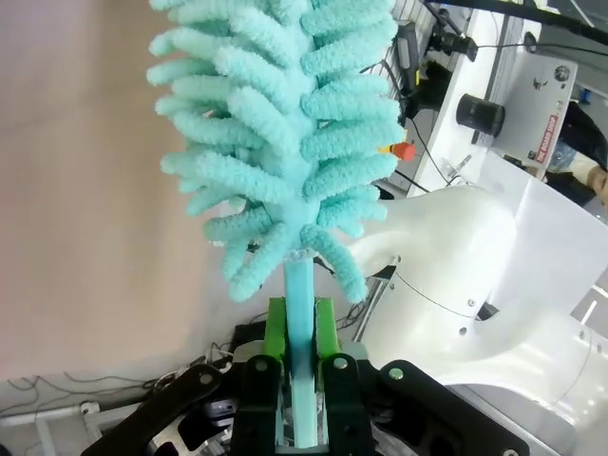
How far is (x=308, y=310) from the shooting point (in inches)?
4.80

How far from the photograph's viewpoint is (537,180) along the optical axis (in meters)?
0.596

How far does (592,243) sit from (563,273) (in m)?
0.113

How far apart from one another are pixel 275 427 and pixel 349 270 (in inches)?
2.28

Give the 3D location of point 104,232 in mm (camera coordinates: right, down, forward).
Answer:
(-193, -1, 292)

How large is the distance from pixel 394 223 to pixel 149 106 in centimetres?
27.5

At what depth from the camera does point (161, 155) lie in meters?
0.299

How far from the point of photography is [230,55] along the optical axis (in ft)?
0.252

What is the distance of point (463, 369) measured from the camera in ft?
1.087

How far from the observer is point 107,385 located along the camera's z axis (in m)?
1.457

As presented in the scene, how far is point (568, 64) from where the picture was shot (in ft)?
2.243

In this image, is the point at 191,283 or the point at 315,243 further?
the point at 191,283

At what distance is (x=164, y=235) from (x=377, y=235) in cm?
23.1

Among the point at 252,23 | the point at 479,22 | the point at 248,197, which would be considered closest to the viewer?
the point at 252,23

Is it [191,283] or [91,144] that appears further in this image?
[191,283]

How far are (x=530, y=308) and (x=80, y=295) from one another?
49.1 cm

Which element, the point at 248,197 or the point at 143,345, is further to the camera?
the point at 143,345

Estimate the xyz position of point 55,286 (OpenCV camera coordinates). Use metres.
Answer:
(-0.247, 0.052, 0.274)

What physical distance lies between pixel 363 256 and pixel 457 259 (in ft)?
0.366

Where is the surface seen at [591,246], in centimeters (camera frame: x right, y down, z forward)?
(60.2, 2.7, 55.0)

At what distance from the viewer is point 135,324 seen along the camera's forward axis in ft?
1.200

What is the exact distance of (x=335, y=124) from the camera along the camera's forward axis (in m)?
0.101

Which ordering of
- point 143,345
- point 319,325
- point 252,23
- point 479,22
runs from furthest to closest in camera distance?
point 479,22 → point 143,345 → point 319,325 → point 252,23
